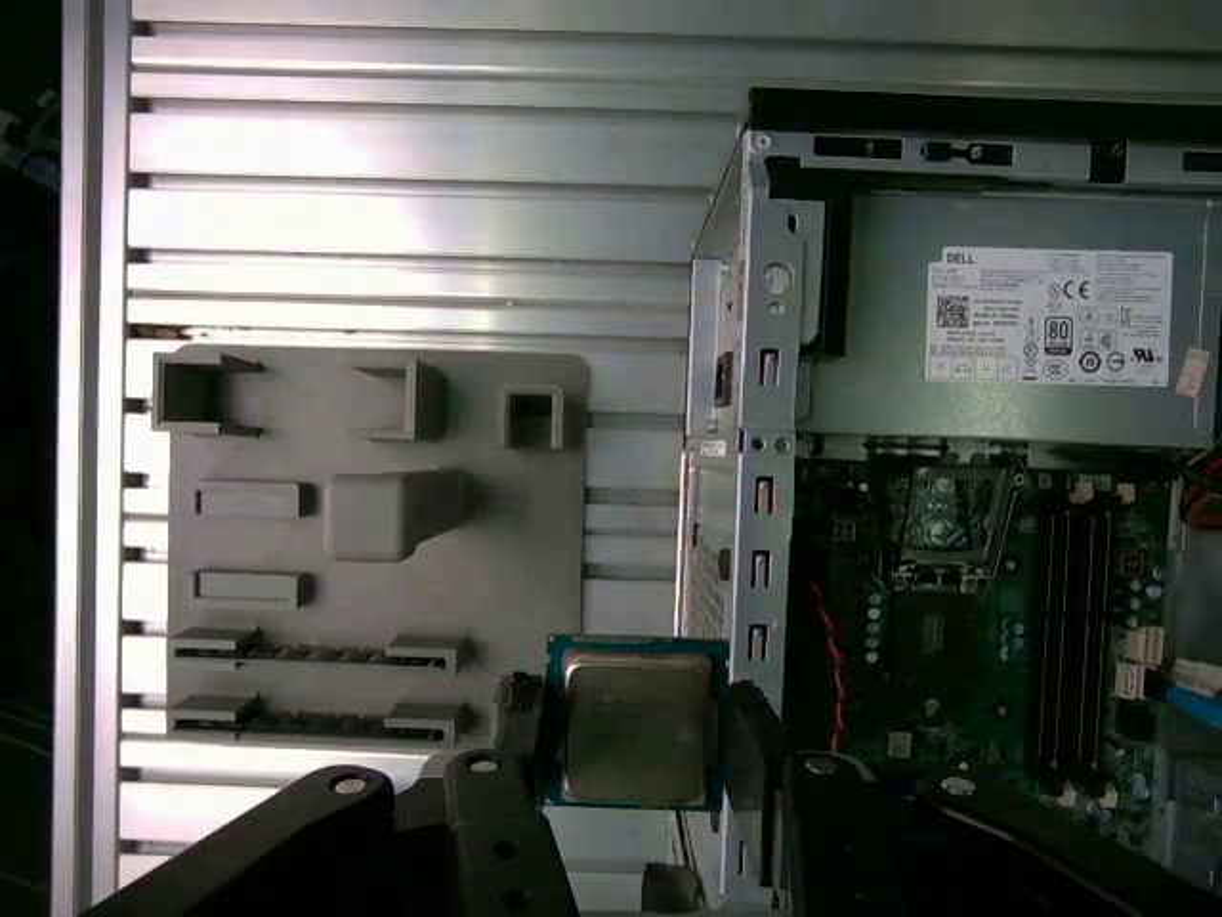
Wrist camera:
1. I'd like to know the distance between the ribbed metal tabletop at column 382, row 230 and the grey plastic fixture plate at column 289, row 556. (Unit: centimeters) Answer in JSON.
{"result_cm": 17.9}
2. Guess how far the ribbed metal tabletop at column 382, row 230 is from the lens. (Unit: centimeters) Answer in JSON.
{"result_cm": 39.8}
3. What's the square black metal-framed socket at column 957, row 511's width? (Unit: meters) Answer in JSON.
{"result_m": 0.049}
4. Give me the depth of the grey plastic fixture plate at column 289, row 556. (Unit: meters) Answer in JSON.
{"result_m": 0.395}
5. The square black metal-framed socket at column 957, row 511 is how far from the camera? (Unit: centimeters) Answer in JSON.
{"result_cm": 37.7}
